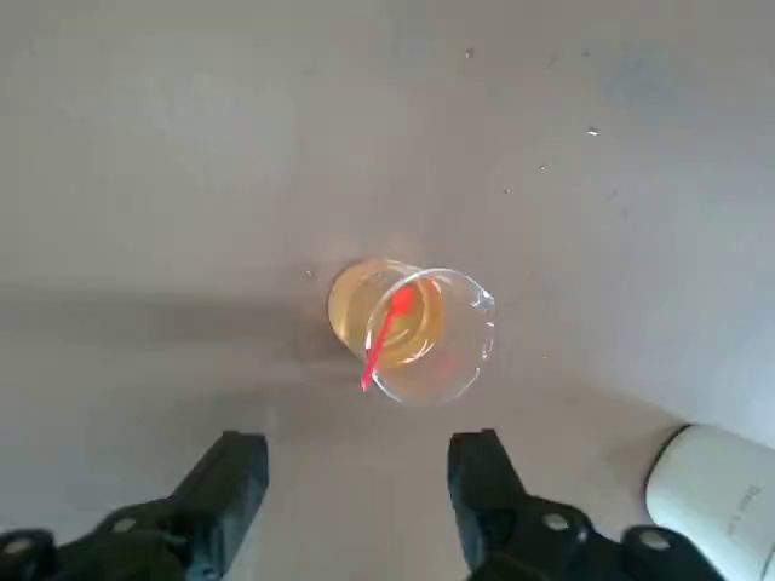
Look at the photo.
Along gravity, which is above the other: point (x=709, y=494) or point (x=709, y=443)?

Point (x=709, y=494)

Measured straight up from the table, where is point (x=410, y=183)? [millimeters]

Roughly 0 millimeters

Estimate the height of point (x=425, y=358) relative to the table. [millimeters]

Roughly 49 millimeters

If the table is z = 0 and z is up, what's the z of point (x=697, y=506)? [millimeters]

Roughly 58 millimeters

